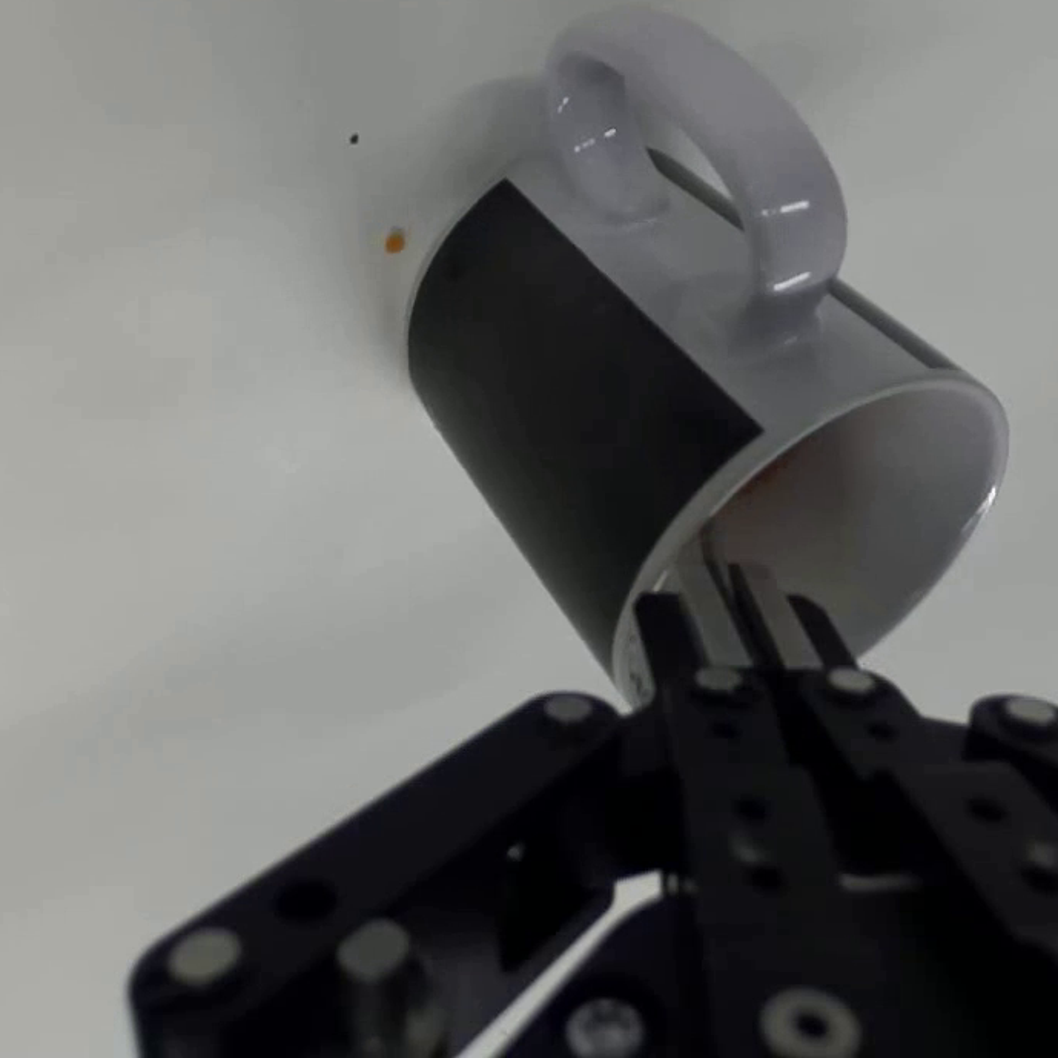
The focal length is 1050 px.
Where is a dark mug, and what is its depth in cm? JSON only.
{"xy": [677, 395], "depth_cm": 18.0}
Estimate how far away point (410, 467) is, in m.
0.272
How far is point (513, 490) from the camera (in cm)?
21.3
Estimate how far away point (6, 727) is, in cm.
26.5
